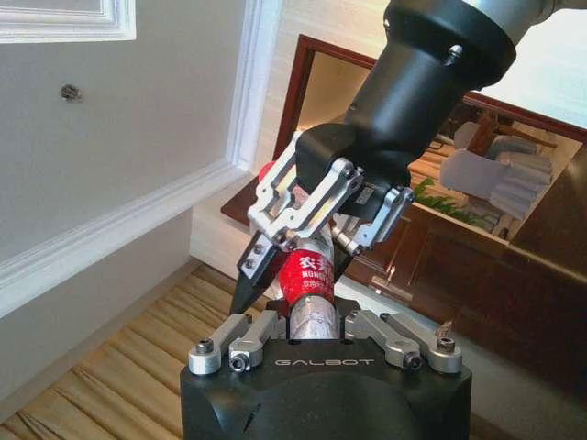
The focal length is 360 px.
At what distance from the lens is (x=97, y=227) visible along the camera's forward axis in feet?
6.525

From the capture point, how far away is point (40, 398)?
80.28 inches

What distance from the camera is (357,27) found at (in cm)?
208.7

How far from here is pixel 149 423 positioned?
81.21 inches

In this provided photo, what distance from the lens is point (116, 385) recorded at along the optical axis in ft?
7.207

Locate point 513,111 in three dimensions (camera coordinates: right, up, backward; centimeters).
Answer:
(114.4, 59.2, -188.5)

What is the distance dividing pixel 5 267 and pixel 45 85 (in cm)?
83.3

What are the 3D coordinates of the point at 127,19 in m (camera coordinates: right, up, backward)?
(-0.774, 0.940, -1.649)

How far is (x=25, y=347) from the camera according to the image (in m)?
1.759

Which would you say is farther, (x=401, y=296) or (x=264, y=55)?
(x=264, y=55)

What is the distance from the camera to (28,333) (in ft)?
5.680

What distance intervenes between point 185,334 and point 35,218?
51.29 inches

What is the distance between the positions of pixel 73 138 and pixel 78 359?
141.4 cm

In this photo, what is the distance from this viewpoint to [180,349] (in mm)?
2478

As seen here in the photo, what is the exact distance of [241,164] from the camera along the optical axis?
9.702ft

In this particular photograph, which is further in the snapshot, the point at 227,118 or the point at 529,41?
the point at 227,118

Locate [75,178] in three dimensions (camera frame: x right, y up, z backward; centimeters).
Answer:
(-108.2, 22.5, -176.9)

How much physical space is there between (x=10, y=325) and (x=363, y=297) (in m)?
1.774

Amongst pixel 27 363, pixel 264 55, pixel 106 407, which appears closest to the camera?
pixel 27 363

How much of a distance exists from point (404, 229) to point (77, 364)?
222.7cm

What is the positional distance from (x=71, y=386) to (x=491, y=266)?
8.571 feet

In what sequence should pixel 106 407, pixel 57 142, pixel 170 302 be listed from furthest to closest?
1. pixel 170 302
2. pixel 106 407
3. pixel 57 142

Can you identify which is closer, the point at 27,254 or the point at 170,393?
the point at 27,254
